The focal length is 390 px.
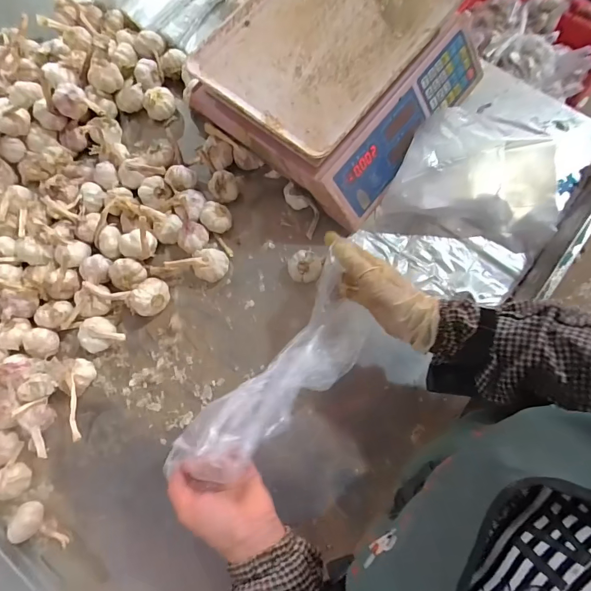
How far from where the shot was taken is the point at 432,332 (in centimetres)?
39.9

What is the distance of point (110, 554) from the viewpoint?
49.7 centimetres

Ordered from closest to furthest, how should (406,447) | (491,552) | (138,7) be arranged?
(491,552), (406,447), (138,7)

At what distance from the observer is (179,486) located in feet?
1.293

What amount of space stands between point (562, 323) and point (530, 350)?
0.039m

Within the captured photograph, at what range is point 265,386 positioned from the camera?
45.4cm

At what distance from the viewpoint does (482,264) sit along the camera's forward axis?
1.846 feet

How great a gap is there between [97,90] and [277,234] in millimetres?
344

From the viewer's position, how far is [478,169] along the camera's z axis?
20.87 inches

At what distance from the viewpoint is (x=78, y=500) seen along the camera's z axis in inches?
20.17

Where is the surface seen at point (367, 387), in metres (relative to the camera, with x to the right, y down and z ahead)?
(0.098, 0.126, 0.534)

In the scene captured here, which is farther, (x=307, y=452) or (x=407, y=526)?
(x=307, y=452)

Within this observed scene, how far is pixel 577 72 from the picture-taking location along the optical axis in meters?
0.997

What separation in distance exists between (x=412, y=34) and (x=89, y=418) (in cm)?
67.0

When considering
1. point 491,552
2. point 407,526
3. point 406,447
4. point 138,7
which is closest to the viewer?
point 491,552

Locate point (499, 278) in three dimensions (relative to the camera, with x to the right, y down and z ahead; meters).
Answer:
(0.288, -0.024, 0.553)

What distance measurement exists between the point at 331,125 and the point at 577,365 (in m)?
0.369

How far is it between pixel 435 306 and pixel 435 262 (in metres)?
0.178

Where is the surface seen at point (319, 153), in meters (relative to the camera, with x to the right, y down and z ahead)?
(0.029, -0.171, 0.471)

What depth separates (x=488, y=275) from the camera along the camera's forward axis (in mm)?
559

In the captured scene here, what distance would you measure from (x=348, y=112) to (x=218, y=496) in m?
0.464

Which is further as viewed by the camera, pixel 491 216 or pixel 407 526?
pixel 491 216

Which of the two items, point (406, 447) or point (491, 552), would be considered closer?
point (491, 552)
